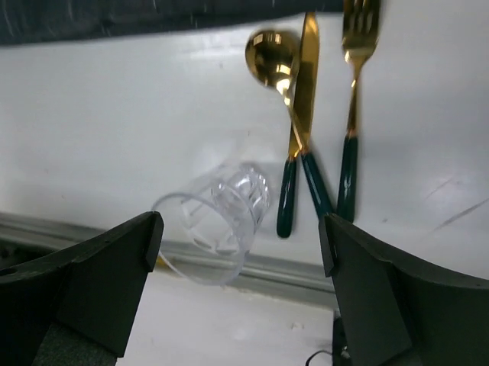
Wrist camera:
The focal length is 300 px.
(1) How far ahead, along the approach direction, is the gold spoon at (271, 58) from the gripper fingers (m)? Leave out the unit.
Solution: 0.14
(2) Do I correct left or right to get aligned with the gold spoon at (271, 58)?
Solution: right
